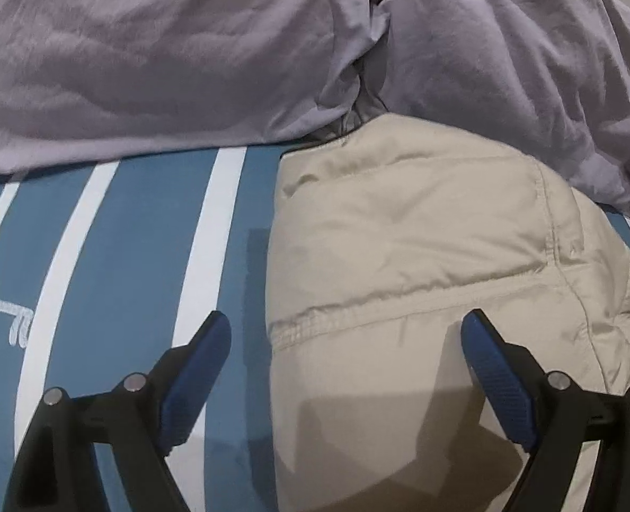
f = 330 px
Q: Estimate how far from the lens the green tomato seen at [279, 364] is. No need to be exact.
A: no green tomato in this image
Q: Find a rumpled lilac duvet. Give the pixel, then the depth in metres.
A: [163, 17], 0.18 m
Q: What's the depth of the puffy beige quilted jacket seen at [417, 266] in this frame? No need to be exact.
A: about 0.13 m
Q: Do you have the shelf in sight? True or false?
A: false
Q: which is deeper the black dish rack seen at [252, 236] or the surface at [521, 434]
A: not in this picture
